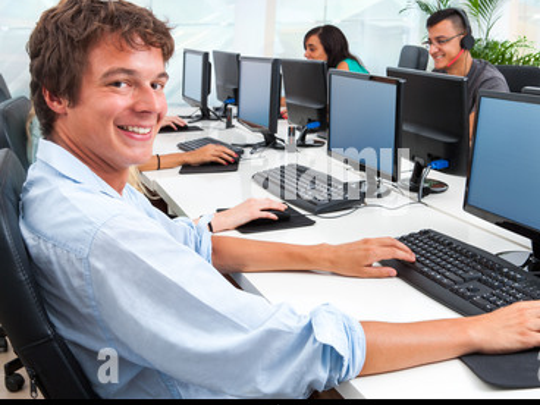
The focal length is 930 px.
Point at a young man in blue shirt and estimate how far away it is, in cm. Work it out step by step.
Pixel: (184, 260)
Edges: (34, 101), (391, 370)
Size in the image = √((391 − 34)² + (370 − 101)²) = 447 px
Real size ≈ 76.5 cm
Distance from the camera = focal length × real size ÷ size in the image = 930 × 76.5 ÷ 447 = 159.2 cm
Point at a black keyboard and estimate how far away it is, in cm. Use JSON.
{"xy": [467, 275], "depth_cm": 197.3}
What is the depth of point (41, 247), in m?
1.551
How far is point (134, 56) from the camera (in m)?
1.696
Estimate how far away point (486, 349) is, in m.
1.706
